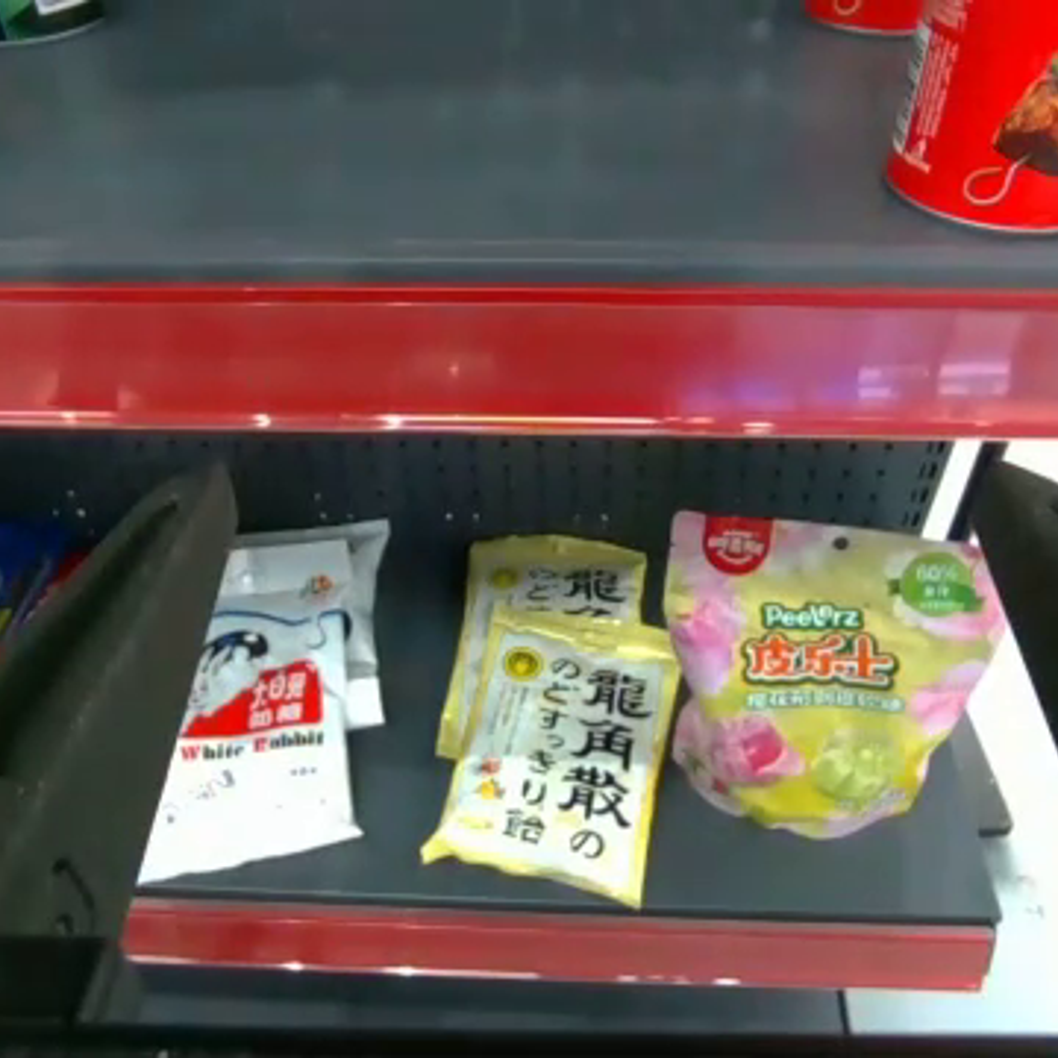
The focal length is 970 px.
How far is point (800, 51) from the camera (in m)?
0.374
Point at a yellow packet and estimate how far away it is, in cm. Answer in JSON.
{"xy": [577, 689], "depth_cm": 64.7}
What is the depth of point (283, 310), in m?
0.255
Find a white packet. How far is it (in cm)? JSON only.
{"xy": [257, 789], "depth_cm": 59.9}
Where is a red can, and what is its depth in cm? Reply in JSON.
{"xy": [1035, 74], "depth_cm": 24.1}
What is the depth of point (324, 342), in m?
0.258
